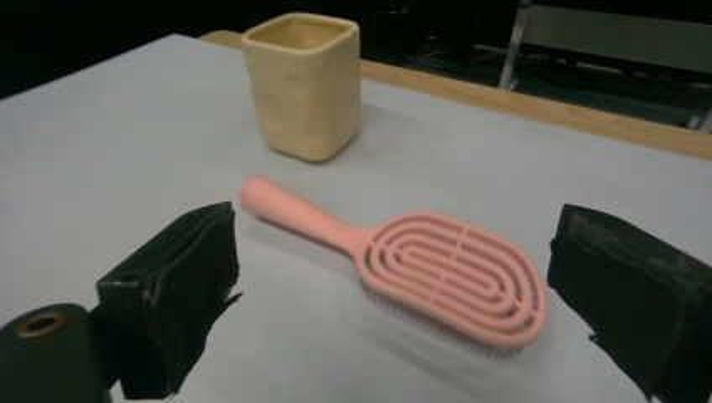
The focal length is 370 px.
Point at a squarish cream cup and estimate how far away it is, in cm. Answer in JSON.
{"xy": [306, 81], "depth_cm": 28.8}
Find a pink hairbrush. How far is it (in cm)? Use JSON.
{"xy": [420, 256], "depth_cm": 23.3}
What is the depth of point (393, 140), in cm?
37.9
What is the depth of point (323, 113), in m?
0.311
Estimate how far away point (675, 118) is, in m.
1.512
